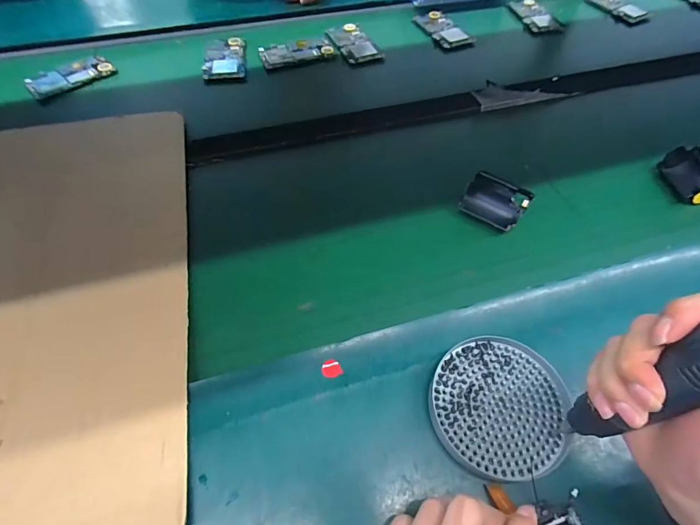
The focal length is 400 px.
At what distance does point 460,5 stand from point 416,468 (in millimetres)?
834

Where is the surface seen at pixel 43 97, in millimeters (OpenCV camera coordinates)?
(-445, -239, 575)

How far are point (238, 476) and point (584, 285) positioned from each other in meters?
0.377

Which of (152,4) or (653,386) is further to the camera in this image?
(152,4)

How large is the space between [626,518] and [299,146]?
0.517 metres

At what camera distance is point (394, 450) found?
0.326 metres

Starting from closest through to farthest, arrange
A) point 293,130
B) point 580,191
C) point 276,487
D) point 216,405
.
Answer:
point 276,487 < point 216,405 < point 580,191 < point 293,130

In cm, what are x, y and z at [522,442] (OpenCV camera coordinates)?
(14.0, 14.7, 32.2)

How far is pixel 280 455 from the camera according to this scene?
319mm

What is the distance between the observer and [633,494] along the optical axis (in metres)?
0.311

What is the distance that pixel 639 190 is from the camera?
1.673 ft

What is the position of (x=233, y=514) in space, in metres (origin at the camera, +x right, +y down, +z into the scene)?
(-0.088, 0.190, 0.295)

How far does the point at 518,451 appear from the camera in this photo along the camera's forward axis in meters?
0.318

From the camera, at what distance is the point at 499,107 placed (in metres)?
0.606

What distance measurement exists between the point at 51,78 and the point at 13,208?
0.280 metres

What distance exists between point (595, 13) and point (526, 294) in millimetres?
767

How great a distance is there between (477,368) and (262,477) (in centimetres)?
20.2

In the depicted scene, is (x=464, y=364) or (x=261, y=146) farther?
(x=261, y=146)

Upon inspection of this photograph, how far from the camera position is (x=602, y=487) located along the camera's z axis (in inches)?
12.36

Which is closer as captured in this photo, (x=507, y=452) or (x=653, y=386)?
(x=653, y=386)

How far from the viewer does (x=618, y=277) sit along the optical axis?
42.1 cm

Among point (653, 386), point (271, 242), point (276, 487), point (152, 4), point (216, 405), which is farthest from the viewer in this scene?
point (152, 4)

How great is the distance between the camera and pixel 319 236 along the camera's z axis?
46.7cm
